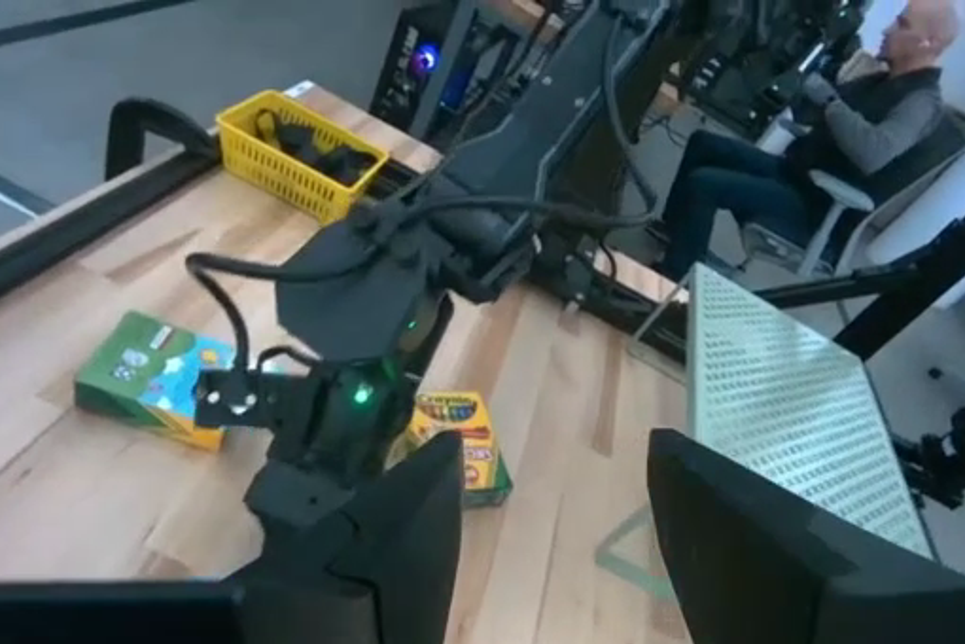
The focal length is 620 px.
Toward the Crayola box located at (135, 381), the small yellow perforated plastic basket located at (258, 161) must move in the image in this vertical direction: down.
toward the small yellow perforated plastic basket located at (258, 161), the camera-relative depth direction for the Crayola box located at (135, 381): farther
In order to be centred horizontally, the Crayola box located at (135, 381) would have to be shifted to the right.
